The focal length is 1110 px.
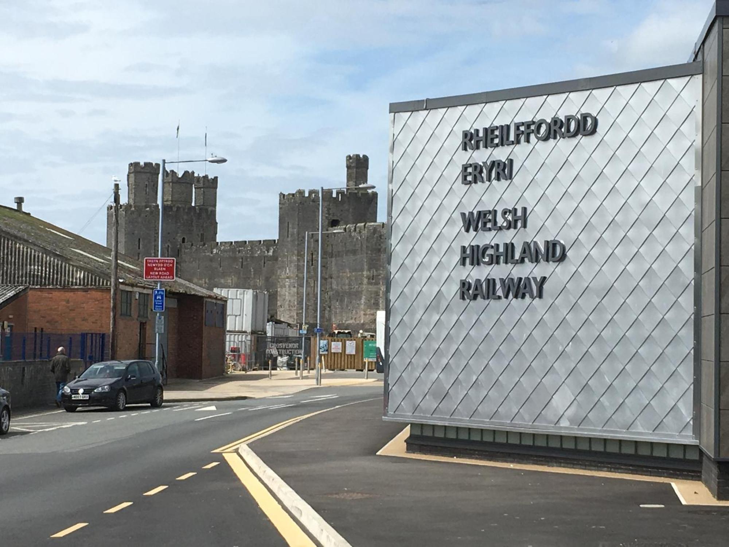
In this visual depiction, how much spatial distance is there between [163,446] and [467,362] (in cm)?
648

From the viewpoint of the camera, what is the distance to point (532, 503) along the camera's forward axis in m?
11.7

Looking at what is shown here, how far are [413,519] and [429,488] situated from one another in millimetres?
2326

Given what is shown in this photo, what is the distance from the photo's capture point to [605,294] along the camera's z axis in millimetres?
14344

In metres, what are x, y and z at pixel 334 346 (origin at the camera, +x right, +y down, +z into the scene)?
(-1.87, 4.61, 69.44)

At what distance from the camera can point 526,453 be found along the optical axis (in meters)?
15.3

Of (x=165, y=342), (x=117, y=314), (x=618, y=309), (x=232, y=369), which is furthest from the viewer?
(x=232, y=369)

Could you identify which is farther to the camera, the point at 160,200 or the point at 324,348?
the point at 324,348

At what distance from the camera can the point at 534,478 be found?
546 inches

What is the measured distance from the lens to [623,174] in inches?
562

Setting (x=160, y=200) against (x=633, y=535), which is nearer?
(x=633, y=535)

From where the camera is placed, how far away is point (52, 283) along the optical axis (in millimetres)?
42344

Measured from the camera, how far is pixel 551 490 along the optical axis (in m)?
12.8

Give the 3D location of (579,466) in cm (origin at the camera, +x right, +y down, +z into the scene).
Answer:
(285, 256, 1469)

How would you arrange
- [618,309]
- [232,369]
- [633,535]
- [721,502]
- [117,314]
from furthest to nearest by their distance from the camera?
[232,369] > [117,314] > [618,309] > [721,502] > [633,535]

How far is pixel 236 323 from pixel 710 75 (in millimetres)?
61031

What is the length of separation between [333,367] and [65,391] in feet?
135

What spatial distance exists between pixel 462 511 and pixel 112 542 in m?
3.51

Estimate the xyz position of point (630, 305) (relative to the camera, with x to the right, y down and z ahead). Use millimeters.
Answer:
(3388, 410, 14062)

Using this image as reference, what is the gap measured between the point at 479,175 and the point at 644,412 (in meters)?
4.26

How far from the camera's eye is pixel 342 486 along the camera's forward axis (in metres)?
13.3

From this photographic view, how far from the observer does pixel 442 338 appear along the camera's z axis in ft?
53.3

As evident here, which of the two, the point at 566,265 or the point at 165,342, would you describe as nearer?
the point at 566,265
